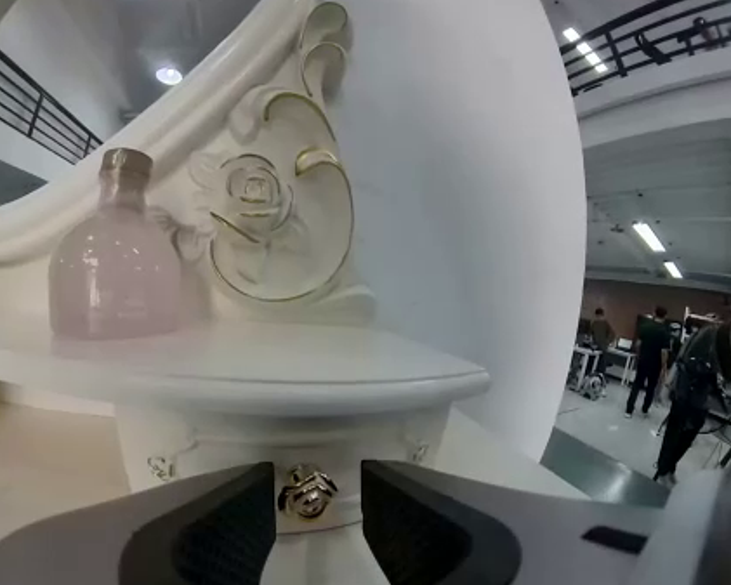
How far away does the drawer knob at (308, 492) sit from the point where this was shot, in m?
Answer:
0.094 metres
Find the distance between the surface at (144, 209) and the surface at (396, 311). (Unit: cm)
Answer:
24.5 centimetres
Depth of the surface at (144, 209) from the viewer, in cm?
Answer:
11.8 centimetres
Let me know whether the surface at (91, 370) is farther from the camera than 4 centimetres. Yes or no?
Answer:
Yes
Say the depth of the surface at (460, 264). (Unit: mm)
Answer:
325 millimetres
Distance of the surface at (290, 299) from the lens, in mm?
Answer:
202 millimetres
